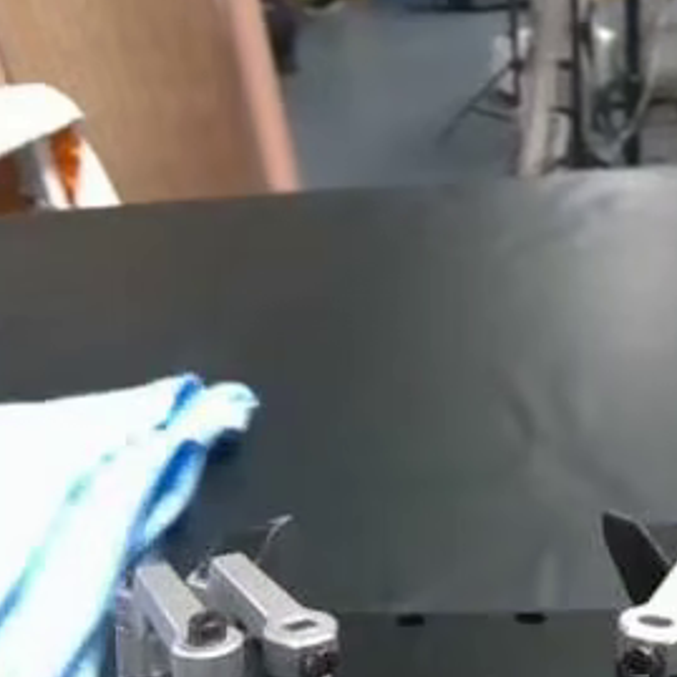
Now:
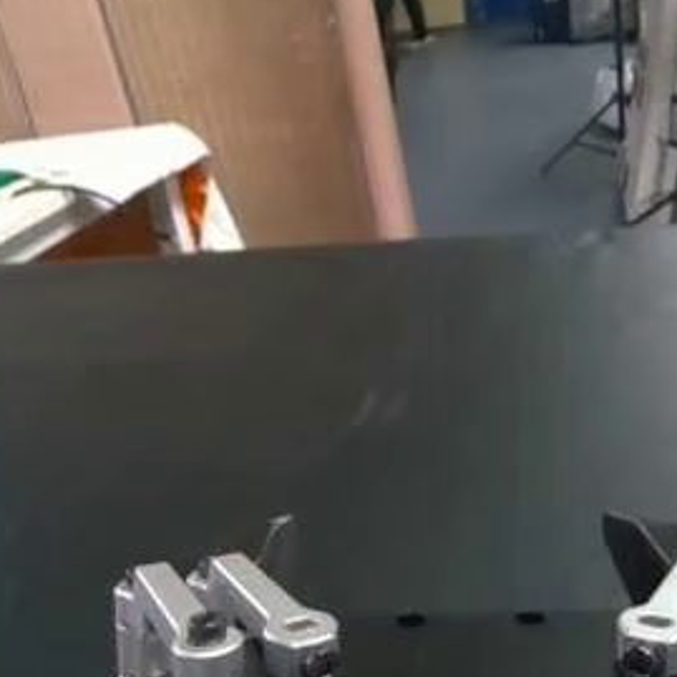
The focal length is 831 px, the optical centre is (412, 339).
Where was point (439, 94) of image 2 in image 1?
[338, 61]
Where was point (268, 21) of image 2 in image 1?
out of view
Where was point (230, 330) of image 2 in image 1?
[68, 284]
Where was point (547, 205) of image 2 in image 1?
[444, 171]
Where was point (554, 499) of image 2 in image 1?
[356, 427]
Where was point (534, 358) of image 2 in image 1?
[359, 300]
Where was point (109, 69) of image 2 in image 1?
out of view
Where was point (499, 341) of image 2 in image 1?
[328, 285]
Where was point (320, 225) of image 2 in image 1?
[210, 192]
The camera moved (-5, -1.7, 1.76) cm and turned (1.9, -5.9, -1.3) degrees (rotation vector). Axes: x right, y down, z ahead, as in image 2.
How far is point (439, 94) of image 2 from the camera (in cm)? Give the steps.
Same point in image 1: (338, 61)
Lens distortion: small
Without the rotation = (338, 61) rotated by (-1.9, 5.9, 1.3) degrees = (430, 92)
Parallax in x = 430 − 439 = -9 px, too small to triangulate
Depth ≈ 505.6 cm
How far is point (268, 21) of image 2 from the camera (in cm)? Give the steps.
Same point in image 1: out of view, so can't triangulate
Depth ≈ 191.0 cm
